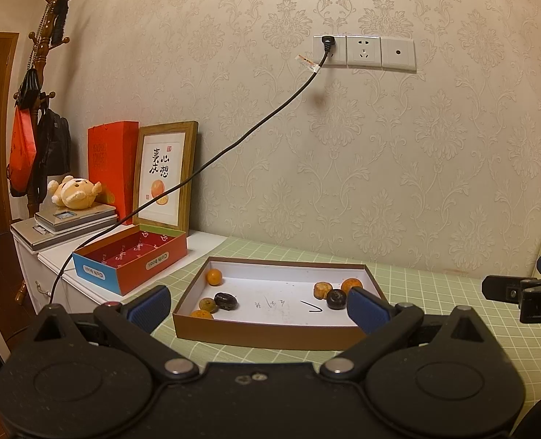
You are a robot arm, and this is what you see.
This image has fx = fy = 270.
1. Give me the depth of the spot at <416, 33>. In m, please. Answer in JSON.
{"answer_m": 0.49}
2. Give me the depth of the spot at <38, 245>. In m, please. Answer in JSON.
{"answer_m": 0.59}
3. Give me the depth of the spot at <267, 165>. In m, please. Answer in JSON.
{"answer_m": 0.73}
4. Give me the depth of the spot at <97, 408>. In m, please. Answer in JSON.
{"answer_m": 0.04}
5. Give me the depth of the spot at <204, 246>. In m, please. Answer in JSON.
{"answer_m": 0.72}
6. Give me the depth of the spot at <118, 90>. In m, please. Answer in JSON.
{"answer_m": 0.90}
